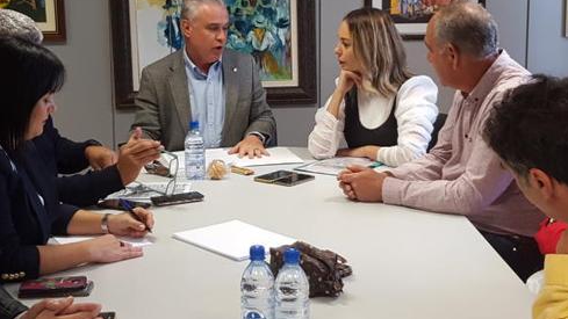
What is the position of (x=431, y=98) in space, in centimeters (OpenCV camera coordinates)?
(62, -26, 394)

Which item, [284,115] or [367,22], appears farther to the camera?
[284,115]

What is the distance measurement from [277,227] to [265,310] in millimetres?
842

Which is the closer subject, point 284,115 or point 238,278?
point 238,278

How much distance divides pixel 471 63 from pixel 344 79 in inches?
39.2

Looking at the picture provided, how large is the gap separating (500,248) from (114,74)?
8.51 feet

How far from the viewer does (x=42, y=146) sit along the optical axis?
348 centimetres

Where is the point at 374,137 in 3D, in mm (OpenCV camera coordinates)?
(390, -96, 4066)

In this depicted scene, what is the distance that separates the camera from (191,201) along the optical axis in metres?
3.27

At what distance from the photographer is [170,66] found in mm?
4405

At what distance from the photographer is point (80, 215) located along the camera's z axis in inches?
111

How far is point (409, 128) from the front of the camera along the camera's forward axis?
3822 mm

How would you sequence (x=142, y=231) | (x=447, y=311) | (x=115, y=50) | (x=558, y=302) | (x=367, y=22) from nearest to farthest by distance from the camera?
(x=558, y=302) → (x=447, y=311) → (x=142, y=231) → (x=367, y=22) → (x=115, y=50)

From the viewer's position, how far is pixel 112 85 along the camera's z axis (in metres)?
5.03

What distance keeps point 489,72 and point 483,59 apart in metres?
0.05

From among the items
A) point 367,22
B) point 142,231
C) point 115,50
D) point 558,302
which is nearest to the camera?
point 558,302

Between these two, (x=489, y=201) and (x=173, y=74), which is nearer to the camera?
(x=489, y=201)

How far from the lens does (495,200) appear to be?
308 centimetres

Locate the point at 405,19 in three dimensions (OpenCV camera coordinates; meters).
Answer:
(0.65, -0.75, 5.02)

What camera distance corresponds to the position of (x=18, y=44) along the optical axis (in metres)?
2.44

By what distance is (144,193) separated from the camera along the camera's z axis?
11.1 ft

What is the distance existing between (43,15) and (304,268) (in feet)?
10.1

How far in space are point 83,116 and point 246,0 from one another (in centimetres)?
108
